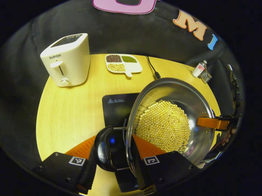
Query: So which is further, the surface at 67,155 or the surface at 79,90?
Result: The surface at 79,90.
Query: depth from camera for the surface at 145,53
(in meters)
Result: 0.424 m.
Query: Say which is nearer to the lens: the surface at 78,118 or the surface at 156,50.
Result: The surface at 78,118.
Query: In this picture, how far from the camera is the surface at 63,115 (meters)?
Result: 0.168 m.
